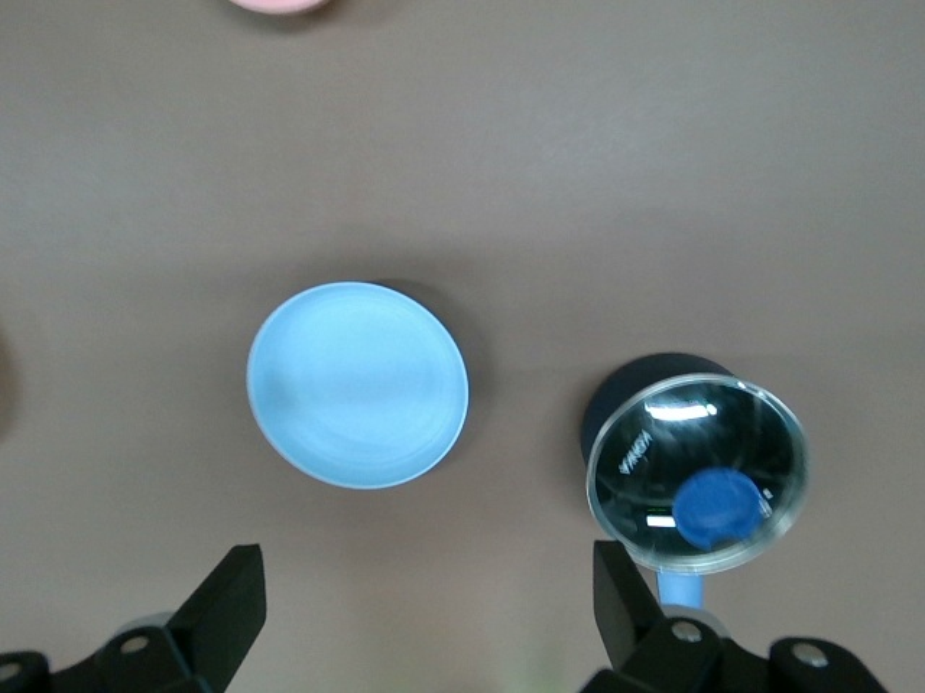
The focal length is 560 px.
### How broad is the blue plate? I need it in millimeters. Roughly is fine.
198 millimetres

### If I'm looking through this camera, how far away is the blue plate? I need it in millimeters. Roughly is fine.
519 millimetres

